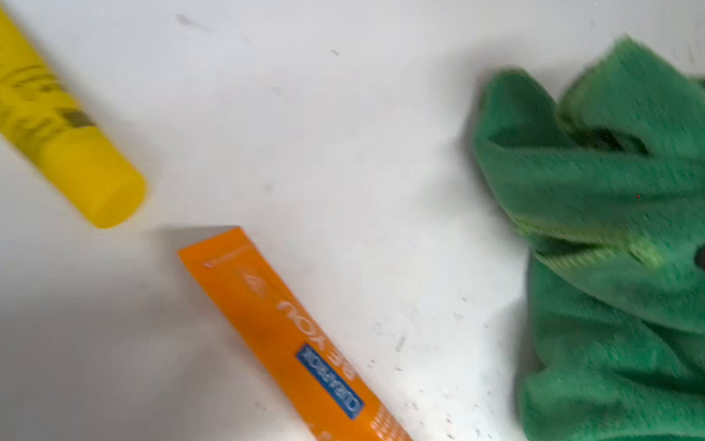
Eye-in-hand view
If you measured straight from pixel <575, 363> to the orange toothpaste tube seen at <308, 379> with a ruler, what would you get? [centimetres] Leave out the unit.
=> 11.1
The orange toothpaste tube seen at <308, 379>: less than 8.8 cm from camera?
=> nope
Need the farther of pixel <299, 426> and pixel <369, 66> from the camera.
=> pixel <369, 66>
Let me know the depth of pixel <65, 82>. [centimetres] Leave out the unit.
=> 18.6
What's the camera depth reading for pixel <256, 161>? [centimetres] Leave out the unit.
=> 19.8
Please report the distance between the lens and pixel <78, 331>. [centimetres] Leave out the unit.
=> 16.0
